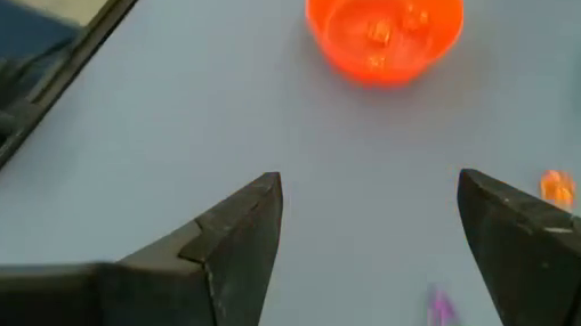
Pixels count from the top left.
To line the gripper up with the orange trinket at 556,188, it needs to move 6.0 inches right.
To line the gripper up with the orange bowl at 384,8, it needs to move 1.3 inches right.
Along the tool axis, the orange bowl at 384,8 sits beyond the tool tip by 9.6 inches.
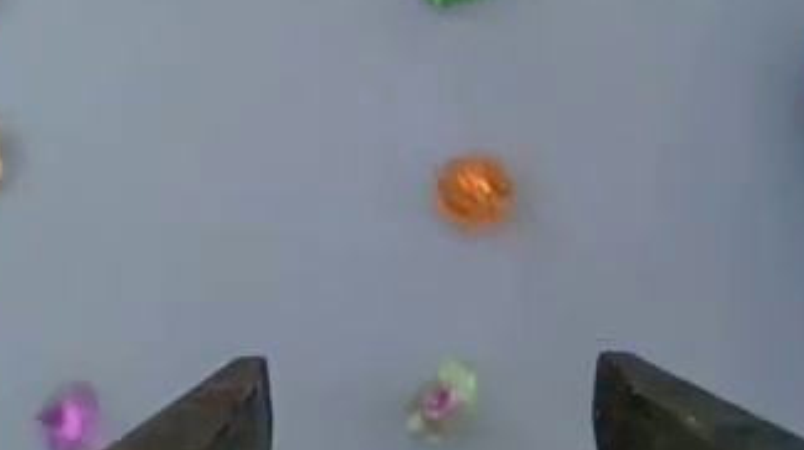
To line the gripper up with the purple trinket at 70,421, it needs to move 3.9 inches left.
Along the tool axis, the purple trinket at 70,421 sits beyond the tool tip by 4.7 inches.
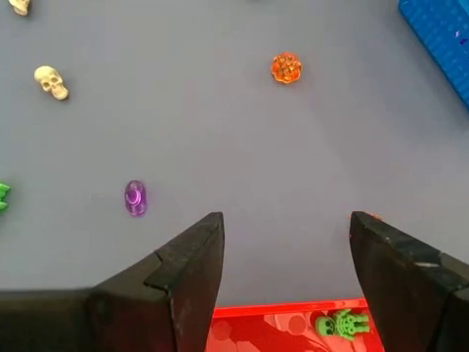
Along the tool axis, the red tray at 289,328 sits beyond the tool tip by 2.5 inches.
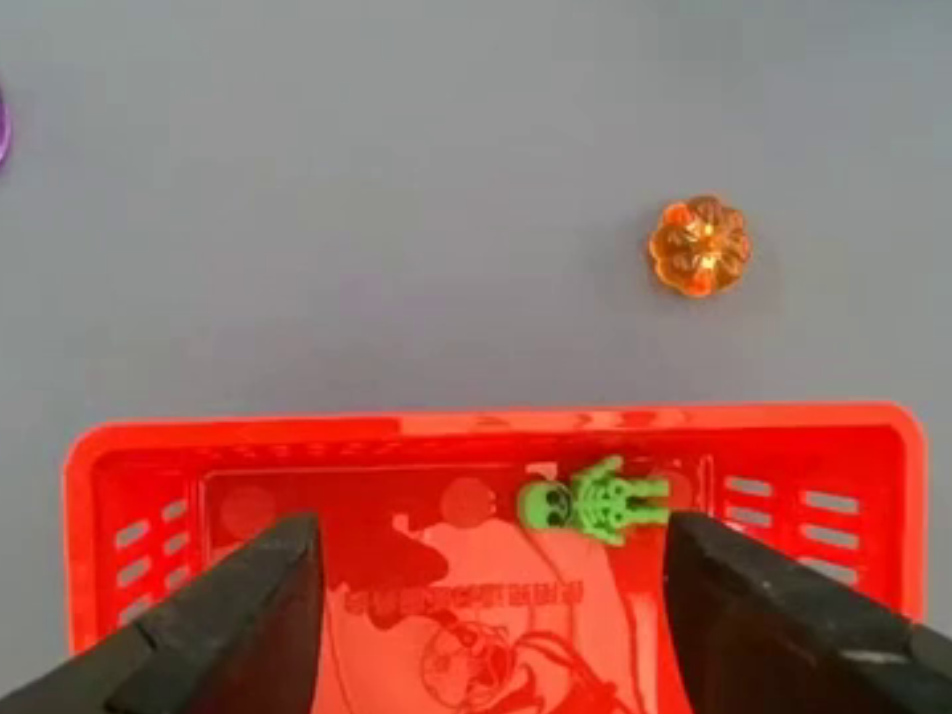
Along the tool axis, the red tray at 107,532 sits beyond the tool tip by 1.2 inches.
